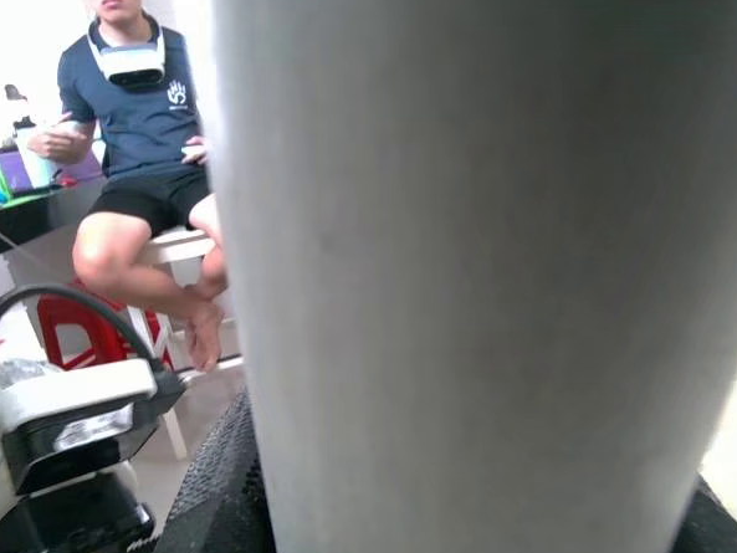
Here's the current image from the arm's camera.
Q1. Length of the straight line joining the leg at pixel (475,271) and the spot at (646,374), in millimeters? Just the number.
A1. 20

Q2. Estimate depth: the spot at (726,216). Use millimeters. Just the number.
A2. 43

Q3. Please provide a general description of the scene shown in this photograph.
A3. A large, smooth grey surface fills most of the view and blocks much of the room behind it. On the left, a barefoot person in a dark T-shirt and black shorts sits on a white seat, with a white and black device around the neck. Red plastic furniture and a white and black device with a curved black part are also visible on the left.

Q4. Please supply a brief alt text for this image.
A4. Seated person partly hidden by a large grey object

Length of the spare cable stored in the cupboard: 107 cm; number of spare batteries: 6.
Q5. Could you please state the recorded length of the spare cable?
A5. The recorded length of the spare cable is 107 cm.

Q6. Estimate depth: the leg at pixel (475,271). Use millimeters. Just the number.
A6. 44

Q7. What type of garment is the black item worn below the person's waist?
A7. A pair of shorts

